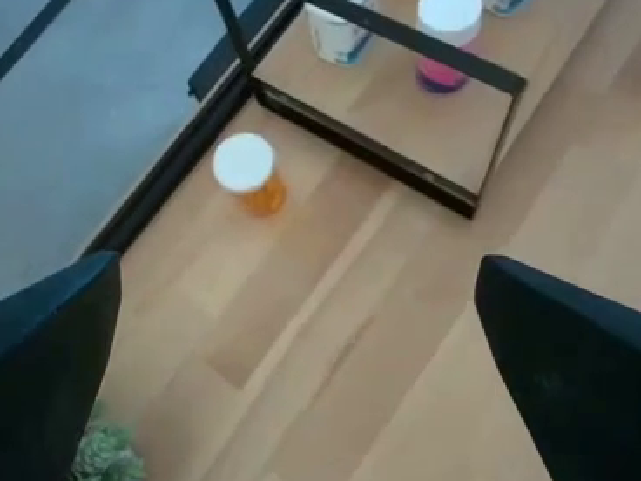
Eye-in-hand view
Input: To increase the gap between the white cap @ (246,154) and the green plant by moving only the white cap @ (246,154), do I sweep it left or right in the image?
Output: right
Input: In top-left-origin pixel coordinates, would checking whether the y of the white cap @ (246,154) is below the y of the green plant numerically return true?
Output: yes
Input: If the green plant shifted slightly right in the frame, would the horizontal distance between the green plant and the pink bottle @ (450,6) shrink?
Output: yes
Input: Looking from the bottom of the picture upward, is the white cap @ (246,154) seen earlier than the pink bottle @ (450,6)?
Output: yes
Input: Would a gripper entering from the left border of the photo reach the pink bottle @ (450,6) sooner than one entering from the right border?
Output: no
